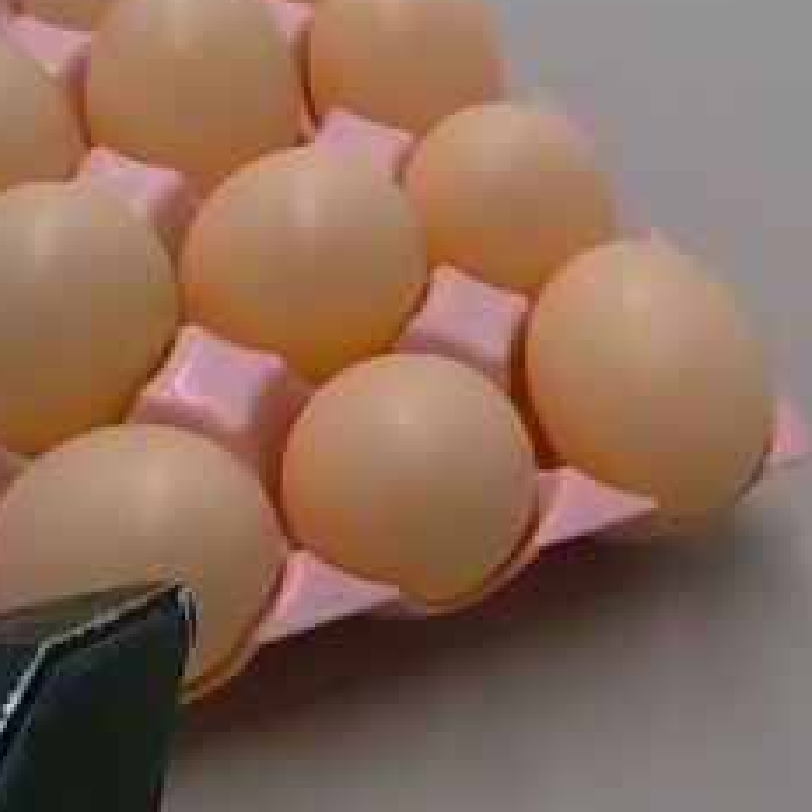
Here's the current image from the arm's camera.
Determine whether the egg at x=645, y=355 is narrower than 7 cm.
Yes
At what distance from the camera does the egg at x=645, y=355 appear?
Estimated at 8.6 in.
